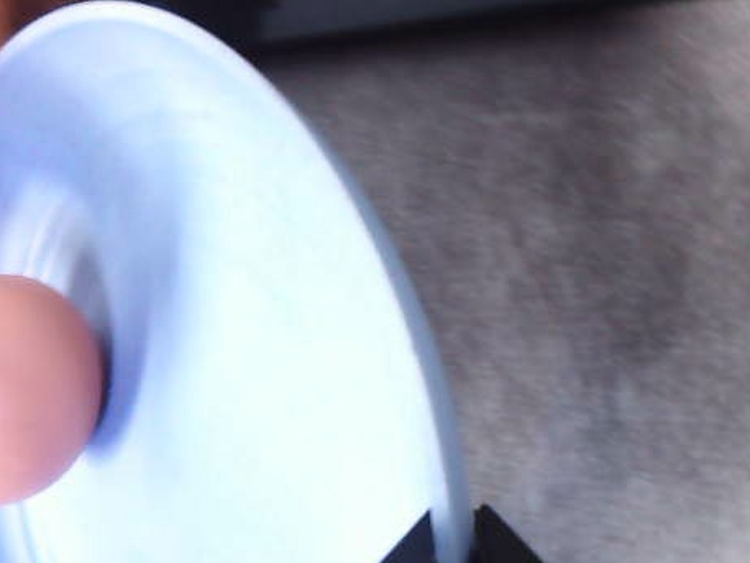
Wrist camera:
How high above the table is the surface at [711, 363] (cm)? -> Its height is 0.0 cm.
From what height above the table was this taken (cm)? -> The camera is at 15.8 cm.
